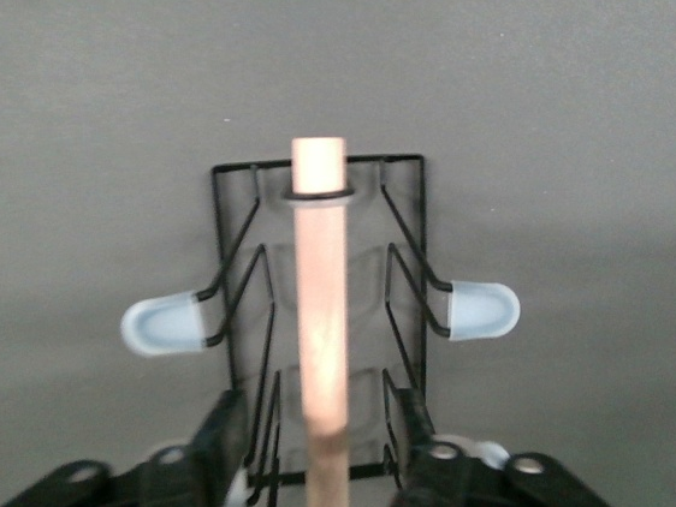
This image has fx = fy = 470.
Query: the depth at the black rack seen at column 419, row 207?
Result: Roughly 30.6 centimeters from the viewpoint.
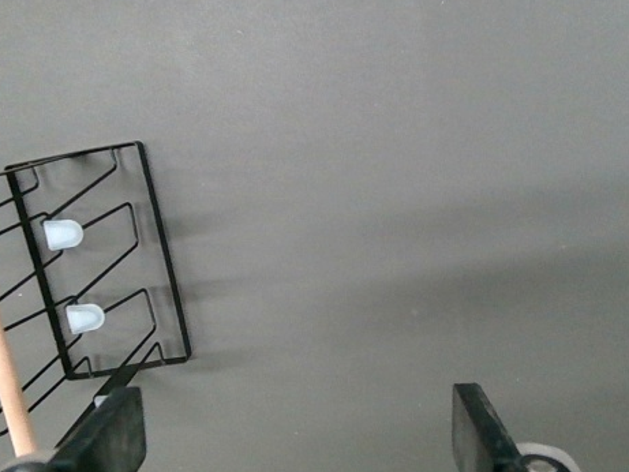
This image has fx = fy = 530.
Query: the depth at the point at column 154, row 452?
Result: Roughly 58.3 centimeters from the viewpoint.
